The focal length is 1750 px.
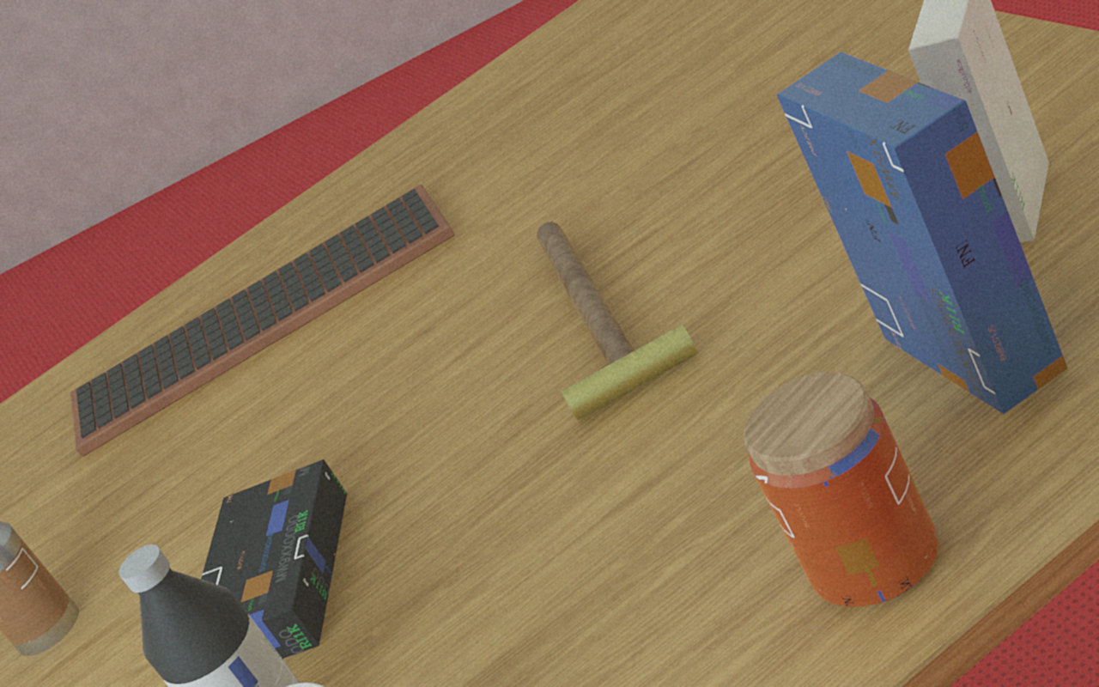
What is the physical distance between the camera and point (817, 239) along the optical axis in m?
1.451

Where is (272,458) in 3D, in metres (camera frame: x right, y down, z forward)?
(-0.249, 0.103, 1.574)

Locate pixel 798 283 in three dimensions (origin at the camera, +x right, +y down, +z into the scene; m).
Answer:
(0.201, -0.048, 1.411)

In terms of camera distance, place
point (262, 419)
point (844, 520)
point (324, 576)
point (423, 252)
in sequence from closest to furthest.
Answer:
point (844, 520) → point (324, 576) → point (262, 419) → point (423, 252)

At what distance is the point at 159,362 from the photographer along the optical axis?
180.1cm

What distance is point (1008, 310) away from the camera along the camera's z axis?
1.142m

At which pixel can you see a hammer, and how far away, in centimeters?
[607,334], 143.2 centimeters

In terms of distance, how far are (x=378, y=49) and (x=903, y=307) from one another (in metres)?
3.795

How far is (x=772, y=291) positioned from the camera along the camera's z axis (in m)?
1.420

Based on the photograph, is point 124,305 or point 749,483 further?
point 124,305

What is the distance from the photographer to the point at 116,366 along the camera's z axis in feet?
6.047

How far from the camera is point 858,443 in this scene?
3.368 ft

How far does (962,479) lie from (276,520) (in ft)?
1.827

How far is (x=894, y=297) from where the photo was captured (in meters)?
1.225

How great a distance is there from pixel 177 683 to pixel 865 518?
459mm

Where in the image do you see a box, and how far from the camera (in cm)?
[993,95], 127.8 cm

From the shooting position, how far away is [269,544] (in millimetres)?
1380

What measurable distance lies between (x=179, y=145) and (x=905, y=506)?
4.102m
